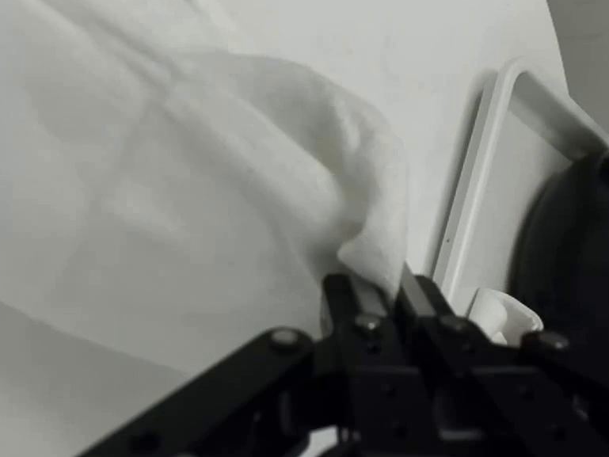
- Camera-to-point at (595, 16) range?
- approx. 94.4 cm
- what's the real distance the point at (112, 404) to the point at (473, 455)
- approx. 23.6 cm
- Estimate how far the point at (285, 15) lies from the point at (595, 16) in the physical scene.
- approx. 79.4 cm
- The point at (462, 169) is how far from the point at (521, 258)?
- approx. 10.8 cm
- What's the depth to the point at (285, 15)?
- approx. 33.5 cm
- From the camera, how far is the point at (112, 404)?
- approx. 28.8 cm
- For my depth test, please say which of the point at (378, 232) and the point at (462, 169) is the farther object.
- the point at (462, 169)
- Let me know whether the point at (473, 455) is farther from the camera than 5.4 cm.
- yep
